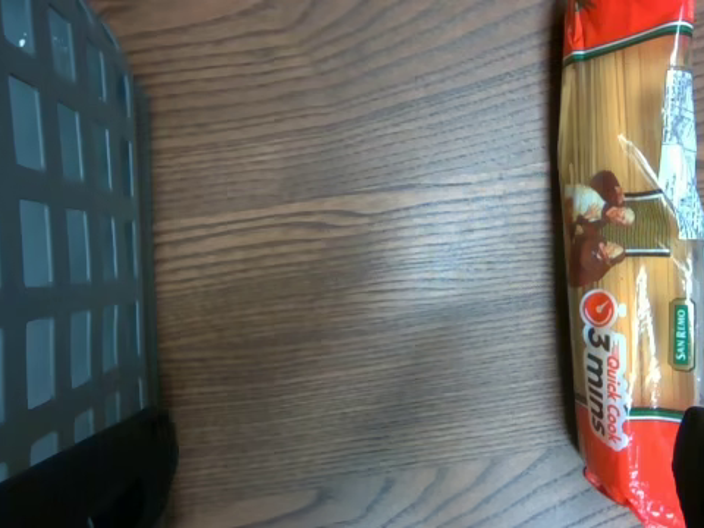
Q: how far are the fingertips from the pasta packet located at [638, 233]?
17.3cm
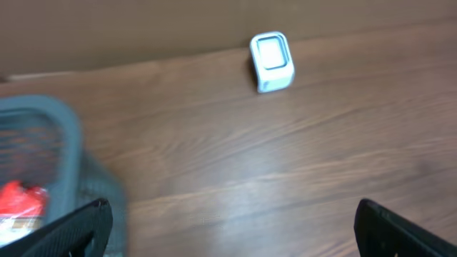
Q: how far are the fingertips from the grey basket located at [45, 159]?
41.1cm
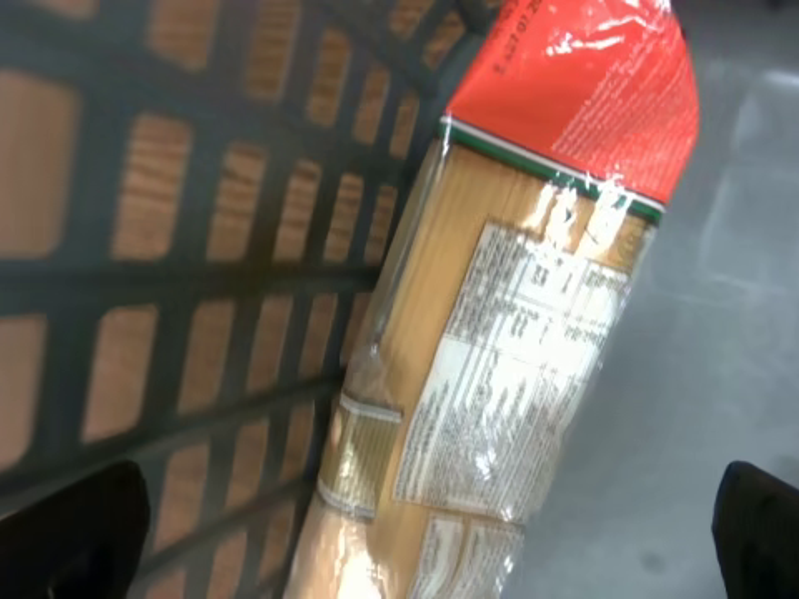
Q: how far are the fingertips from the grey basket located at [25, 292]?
7.1cm
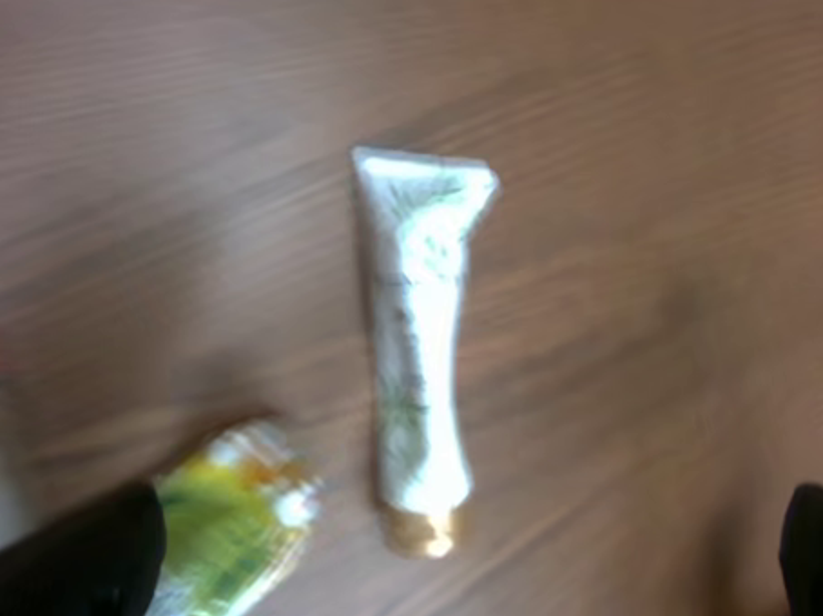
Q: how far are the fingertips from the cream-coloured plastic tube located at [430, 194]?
22.4cm
